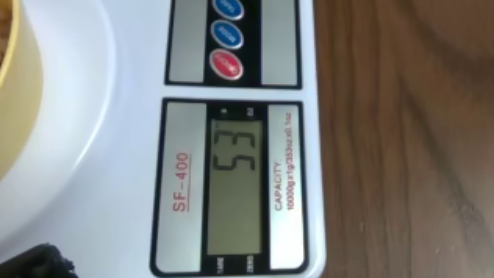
The physical width of the grey display at pixel (238, 135) comes out to 0.7 inches.
The scale appears at a camera distance of 7.4 inches.
The distance between the lens and the grey display at pixel (238, 135) is 7.9 inches.
